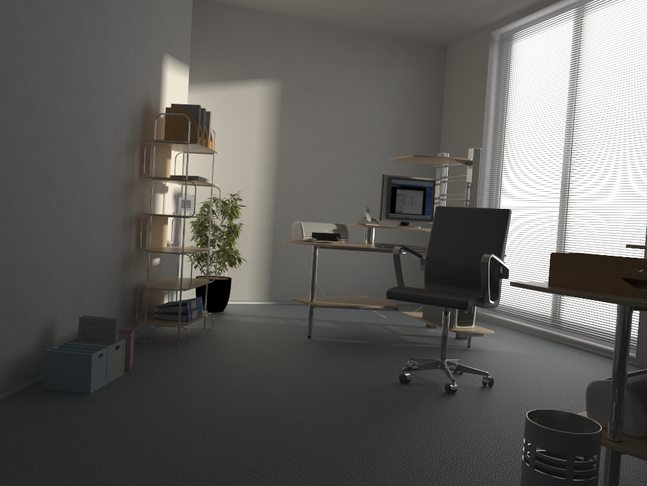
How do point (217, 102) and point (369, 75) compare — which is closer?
point (217, 102)

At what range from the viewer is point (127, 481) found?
6.34ft

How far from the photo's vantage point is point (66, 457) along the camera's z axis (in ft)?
6.85

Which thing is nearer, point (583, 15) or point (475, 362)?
point (475, 362)

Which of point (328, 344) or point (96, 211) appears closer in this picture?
point (96, 211)

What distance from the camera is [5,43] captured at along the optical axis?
100 inches

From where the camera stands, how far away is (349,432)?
251cm

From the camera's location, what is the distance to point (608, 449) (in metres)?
1.81

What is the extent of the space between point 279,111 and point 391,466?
14.7 feet

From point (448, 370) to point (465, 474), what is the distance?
117cm

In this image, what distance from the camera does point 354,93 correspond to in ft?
20.6

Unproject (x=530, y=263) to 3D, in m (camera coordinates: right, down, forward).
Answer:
(1.90, 0.19, 5.34)

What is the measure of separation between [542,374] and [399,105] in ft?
12.1

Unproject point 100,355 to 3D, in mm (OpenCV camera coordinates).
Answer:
(-1138, 574, 2941)

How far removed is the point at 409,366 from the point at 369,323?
1575mm

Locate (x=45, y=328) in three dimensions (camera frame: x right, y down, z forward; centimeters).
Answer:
(-144, 44, 300)

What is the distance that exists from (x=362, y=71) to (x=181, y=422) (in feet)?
15.6

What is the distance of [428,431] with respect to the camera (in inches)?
102

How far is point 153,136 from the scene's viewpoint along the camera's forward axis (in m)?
4.22

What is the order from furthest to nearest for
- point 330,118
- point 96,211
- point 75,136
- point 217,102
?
point 330,118
point 217,102
point 96,211
point 75,136

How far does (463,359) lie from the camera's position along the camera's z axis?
4.04 m

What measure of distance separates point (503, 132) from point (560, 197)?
47.0 inches

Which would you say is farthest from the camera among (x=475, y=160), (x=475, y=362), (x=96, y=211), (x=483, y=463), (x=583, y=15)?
(x=583, y=15)
